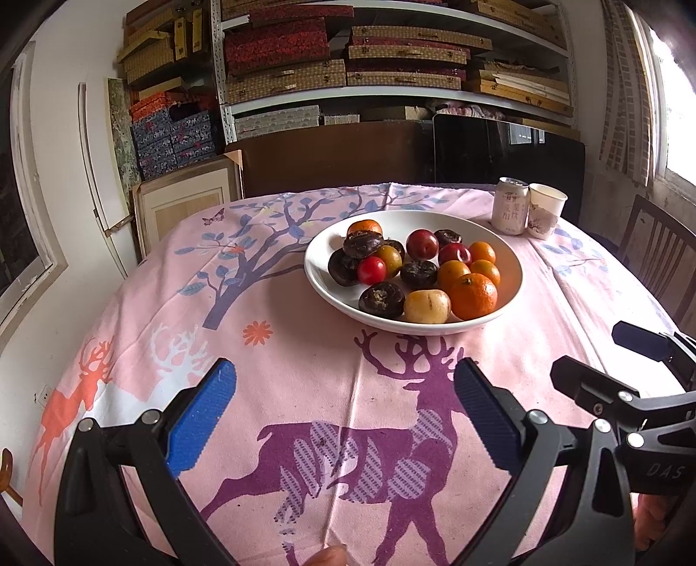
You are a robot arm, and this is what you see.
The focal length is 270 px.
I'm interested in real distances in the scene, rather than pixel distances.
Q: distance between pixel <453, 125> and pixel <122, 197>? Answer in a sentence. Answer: Measured in 3D, the distance from pixel <453, 125> to pixel <122, 197> is 1654 millimeters.
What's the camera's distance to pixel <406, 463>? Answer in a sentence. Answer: The camera is separated from pixel <406, 463> by 148 millimeters.
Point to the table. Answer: <305, 370>
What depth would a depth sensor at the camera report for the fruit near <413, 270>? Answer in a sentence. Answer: From the viewpoint of this photo, the fruit near <413, 270> is 271 millimeters away.
